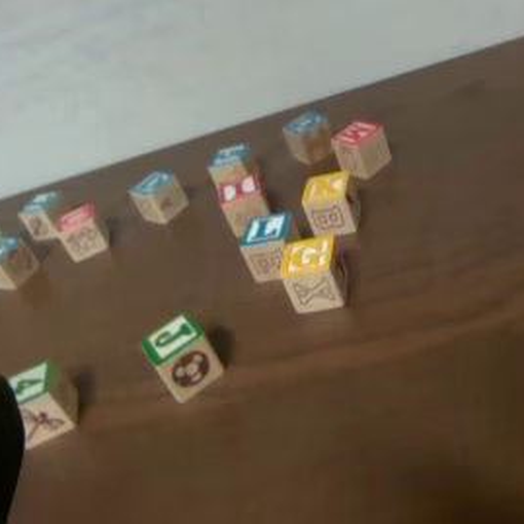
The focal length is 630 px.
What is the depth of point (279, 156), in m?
0.541
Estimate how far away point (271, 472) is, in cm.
28.4
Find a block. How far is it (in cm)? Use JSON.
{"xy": [180, 351], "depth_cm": 32.8}
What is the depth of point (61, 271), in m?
0.493
